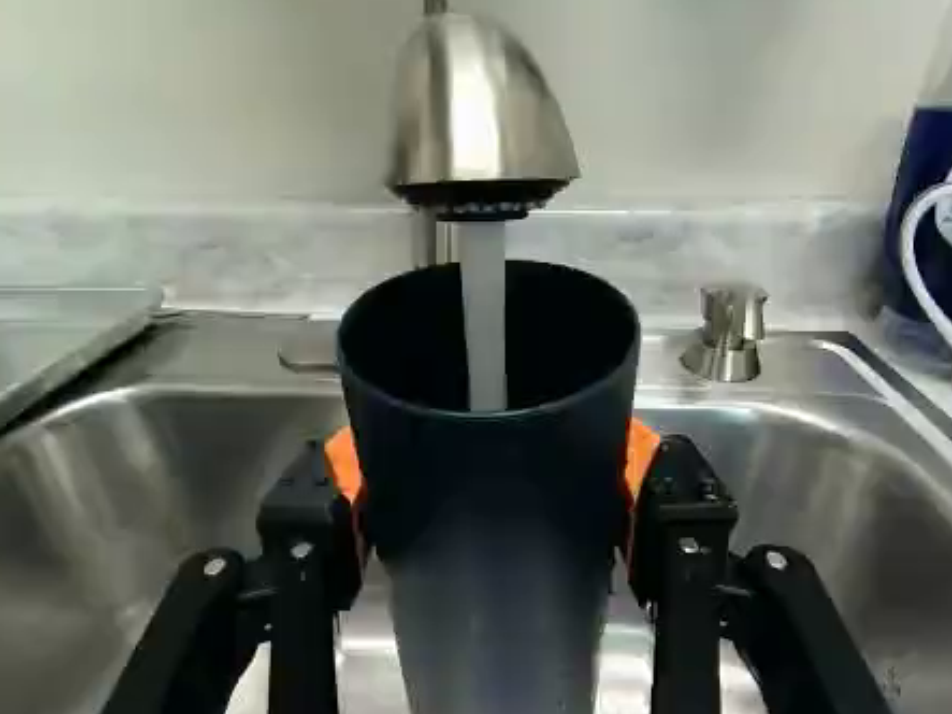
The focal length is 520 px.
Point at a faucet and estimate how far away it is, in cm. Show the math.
Location: (720, 353)
Endpoints: (719, 379), (730, 285)
Span in the image = √((730 - 719)² + (379 - 285)²) = 95 px
Physical span ≈ 6.3 cm
Distance = focal length × physical span / span in the image = 520 × 6.3 / 95 = 34.5 cm
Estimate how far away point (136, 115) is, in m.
0.431
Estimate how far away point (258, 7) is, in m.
0.391
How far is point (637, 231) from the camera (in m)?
0.416
